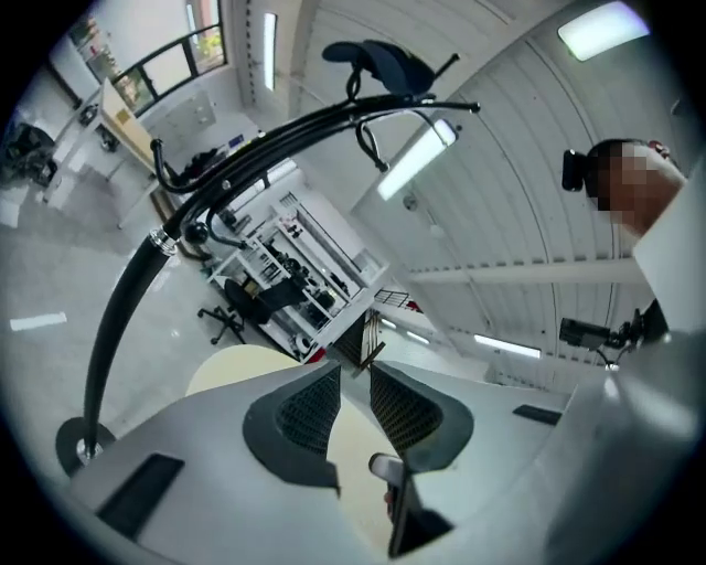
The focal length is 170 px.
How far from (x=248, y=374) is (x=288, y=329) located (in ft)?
9.310

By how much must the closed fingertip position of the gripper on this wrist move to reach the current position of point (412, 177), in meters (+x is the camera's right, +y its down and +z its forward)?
(0.555, -1.067, 1.340)

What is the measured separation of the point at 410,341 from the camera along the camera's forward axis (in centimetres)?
574.8

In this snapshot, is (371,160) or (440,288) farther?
(440,288)

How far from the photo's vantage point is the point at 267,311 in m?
1.699

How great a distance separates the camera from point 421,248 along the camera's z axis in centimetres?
276.6

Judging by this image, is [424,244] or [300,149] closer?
[300,149]

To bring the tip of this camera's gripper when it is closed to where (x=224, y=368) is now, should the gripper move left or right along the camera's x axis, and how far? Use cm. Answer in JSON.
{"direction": "left", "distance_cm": 37.2}

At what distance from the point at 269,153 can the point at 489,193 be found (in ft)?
6.356

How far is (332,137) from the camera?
2.133 metres

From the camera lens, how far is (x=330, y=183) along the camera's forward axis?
123.00 inches

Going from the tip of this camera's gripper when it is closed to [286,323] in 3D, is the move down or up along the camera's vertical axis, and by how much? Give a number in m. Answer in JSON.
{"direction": "down", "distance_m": 0.807}

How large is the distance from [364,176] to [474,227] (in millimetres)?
1765

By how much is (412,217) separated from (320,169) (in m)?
2.140

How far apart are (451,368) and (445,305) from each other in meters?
2.218

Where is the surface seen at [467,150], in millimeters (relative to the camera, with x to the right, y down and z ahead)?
(1037, -1196, 1139)

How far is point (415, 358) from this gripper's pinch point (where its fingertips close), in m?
5.996

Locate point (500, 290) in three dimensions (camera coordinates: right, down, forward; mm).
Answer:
(2143, 163, 2007)

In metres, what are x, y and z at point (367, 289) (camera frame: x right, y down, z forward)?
(0.254, 0.193, 3.234)

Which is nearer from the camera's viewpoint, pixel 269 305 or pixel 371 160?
pixel 269 305

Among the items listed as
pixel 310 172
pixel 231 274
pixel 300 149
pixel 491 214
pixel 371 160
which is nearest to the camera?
pixel 300 149

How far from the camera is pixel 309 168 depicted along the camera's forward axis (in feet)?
9.859

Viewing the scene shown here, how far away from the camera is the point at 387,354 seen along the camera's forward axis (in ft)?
19.205

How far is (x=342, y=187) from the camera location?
3.012m

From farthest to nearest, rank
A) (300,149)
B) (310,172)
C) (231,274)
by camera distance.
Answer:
(310,172) > (231,274) > (300,149)

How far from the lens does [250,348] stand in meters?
0.575

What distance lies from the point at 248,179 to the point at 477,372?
548.0 cm
